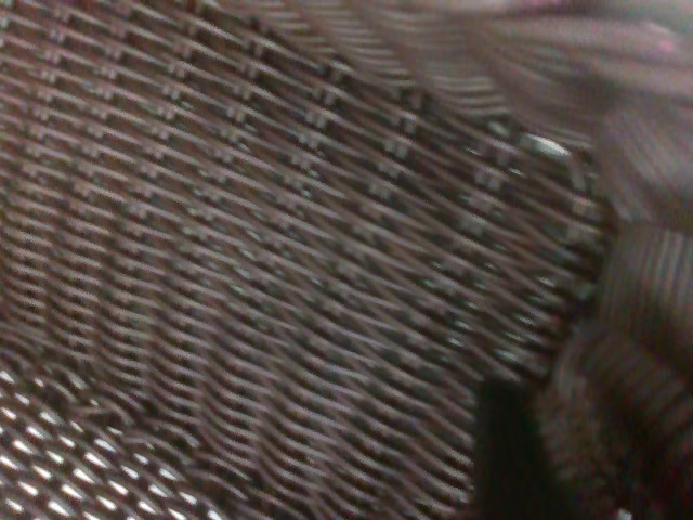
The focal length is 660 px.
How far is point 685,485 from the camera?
127 mm

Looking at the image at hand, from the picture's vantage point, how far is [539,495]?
8.8cm
